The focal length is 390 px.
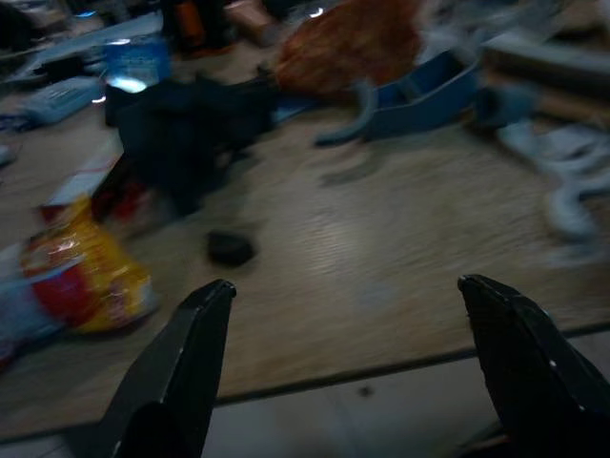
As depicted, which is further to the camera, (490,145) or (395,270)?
(490,145)

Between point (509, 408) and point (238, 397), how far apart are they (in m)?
0.124

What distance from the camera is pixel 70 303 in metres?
0.192

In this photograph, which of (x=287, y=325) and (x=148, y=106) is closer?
(x=287, y=325)

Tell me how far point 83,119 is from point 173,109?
0.854 ft

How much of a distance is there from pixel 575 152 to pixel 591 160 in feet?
0.039

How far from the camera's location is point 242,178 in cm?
29.0

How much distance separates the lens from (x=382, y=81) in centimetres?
32.4

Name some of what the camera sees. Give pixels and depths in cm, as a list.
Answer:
- snack wrapper [72,278]: 19.1 cm

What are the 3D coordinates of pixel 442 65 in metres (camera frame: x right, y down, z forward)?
(0.107, -0.130, 0.302)

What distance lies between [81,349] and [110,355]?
19mm

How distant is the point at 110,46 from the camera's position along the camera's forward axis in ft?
1.479

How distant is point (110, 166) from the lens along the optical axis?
0.285m

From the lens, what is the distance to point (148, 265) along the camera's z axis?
24.0cm

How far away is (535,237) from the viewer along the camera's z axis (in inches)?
8.07

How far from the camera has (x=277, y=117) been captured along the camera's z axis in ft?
1.125

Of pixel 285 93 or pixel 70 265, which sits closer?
pixel 70 265

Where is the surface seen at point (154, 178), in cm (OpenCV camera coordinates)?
(-9.5, -3.1, 23.8)
